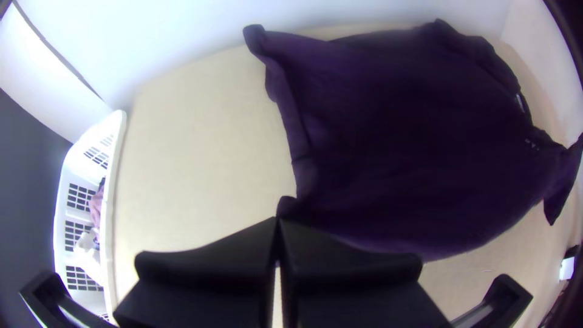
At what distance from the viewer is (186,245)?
0.242 metres

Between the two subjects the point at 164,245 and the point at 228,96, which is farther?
the point at 228,96

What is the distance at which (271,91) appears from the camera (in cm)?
30.1

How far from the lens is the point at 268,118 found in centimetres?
28.7

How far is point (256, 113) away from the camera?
295 mm

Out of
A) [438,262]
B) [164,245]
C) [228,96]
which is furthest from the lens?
[228,96]

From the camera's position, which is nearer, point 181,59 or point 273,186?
point 273,186

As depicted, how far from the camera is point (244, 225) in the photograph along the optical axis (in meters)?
0.237

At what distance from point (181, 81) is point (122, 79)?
452mm

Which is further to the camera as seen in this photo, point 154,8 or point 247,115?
point 154,8

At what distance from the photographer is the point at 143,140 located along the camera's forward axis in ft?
1.094

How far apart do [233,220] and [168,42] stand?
1.912ft

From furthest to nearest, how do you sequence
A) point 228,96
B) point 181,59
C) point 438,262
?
1. point 181,59
2. point 228,96
3. point 438,262

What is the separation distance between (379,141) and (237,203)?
0.189 meters

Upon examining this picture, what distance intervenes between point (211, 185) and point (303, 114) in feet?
0.500

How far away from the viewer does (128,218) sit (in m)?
0.278

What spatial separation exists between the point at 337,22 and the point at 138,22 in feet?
1.929

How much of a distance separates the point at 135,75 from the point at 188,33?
0.270 meters

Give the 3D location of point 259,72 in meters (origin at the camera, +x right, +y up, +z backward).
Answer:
(-0.030, 0.162, -0.329)

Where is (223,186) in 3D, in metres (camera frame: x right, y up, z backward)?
(-0.068, -0.024, -0.262)

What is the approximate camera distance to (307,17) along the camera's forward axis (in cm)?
48.3

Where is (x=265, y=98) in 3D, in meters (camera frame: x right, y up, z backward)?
(-0.017, 0.105, -0.303)

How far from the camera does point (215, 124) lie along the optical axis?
30.3cm
